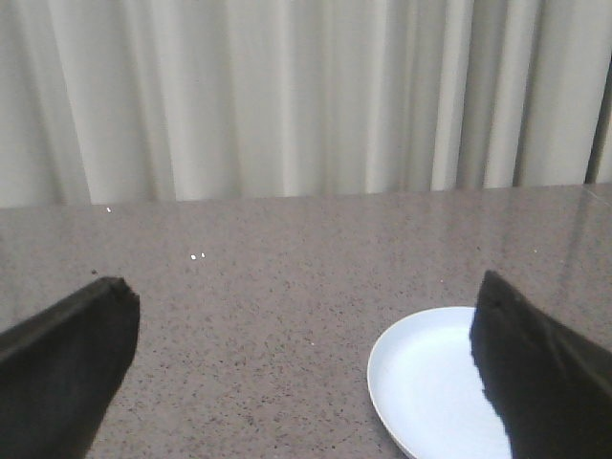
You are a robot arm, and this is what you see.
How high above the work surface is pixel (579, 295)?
roughly 0 mm
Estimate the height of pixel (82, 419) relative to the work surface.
roughly 231 mm
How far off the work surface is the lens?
roughly 296 mm
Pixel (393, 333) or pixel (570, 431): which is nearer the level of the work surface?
pixel (393, 333)
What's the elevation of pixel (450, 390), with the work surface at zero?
roughly 0 mm
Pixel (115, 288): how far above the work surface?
roughly 246 mm
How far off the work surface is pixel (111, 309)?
roughly 243 mm
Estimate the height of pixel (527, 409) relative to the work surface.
roughly 229 mm
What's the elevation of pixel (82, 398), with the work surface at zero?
roughly 234 mm
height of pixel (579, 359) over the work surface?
roughly 245 mm
